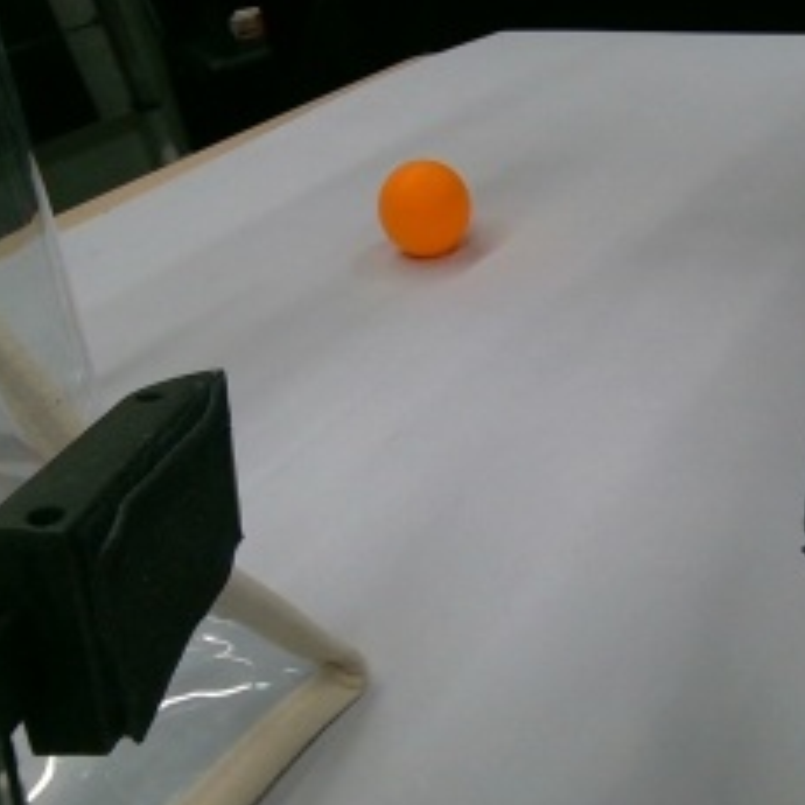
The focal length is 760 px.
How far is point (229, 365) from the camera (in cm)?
28.8
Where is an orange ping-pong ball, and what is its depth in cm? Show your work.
Position in the image: (425, 194)
Opposite edges: (425, 162), (425, 257)
Span in pixels = 257 − 162 = 95 px
Physical span ≈ 3.9 cm
Depth = focal length × physical span ÷ span in pixels = 760 × 3.9 ÷ 95 = 31.2 cm
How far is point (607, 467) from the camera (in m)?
0.218
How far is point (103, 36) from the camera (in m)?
1.686
